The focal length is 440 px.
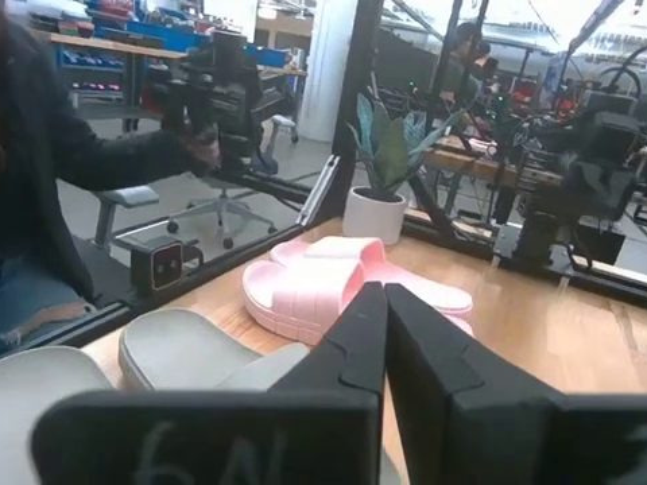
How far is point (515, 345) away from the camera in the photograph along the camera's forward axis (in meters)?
0.482

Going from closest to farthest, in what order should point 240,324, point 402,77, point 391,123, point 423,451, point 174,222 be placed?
point 423,451 → point 240,324 → point 391,123 → point 402,77 → point 174,222

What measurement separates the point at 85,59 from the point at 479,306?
394.4 centimetres

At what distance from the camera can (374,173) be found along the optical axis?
0.694 metres

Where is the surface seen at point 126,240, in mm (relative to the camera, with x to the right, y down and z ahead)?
(-1144, -12, 2564)

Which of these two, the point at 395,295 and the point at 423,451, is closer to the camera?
the point at 423,451

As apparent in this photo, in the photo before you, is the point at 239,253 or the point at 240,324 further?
the point at 239,253

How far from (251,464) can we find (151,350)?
33.1 centimetres

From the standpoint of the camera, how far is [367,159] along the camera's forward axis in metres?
0.689

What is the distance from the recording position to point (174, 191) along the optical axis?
349.7cm

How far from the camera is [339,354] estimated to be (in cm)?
6.8

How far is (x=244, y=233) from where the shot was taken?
292.3cm

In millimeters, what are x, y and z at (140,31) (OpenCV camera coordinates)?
(-1473, -1705, 3544)

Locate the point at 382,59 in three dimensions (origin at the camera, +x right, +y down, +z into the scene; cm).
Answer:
(10.0, -30.9, 73.2)

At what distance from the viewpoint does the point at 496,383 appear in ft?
0.198

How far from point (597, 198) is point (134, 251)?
506mm

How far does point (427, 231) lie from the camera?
0.767 m

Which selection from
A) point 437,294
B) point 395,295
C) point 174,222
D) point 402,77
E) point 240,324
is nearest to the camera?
point 395,295

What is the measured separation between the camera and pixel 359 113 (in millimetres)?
726

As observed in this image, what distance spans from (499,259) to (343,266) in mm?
368

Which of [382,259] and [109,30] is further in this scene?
[109,30]

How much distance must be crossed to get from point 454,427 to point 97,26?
4.192m
